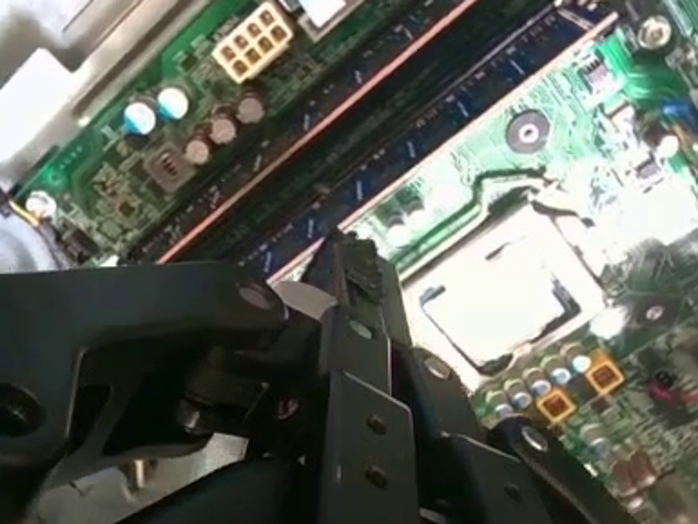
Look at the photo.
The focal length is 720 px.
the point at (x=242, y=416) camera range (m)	0.109
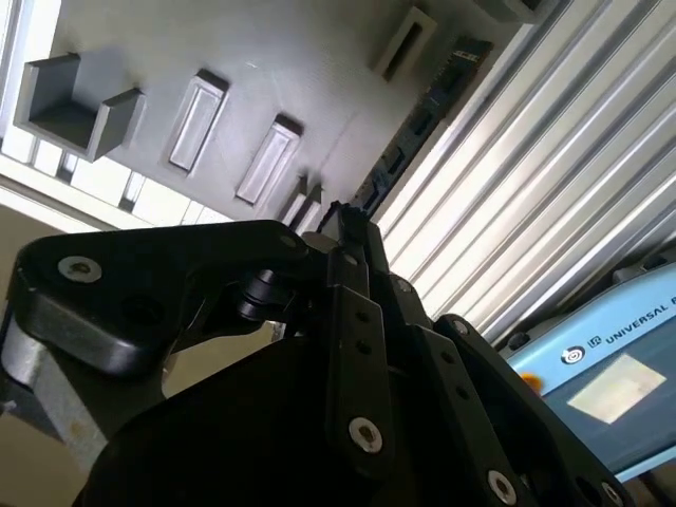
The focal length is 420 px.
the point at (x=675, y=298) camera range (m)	0.282
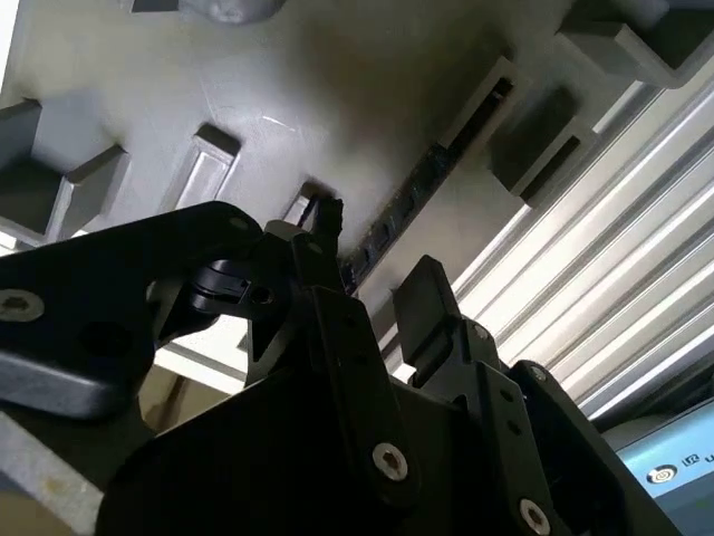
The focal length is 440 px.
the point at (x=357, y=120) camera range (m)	0.178
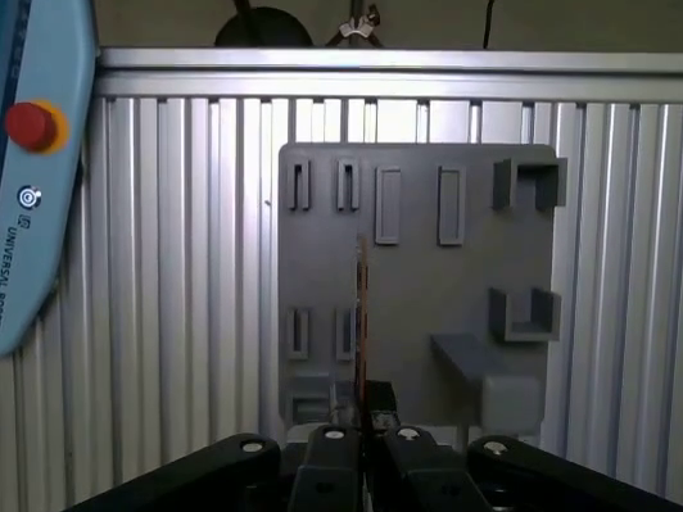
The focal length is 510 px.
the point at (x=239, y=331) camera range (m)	0.394
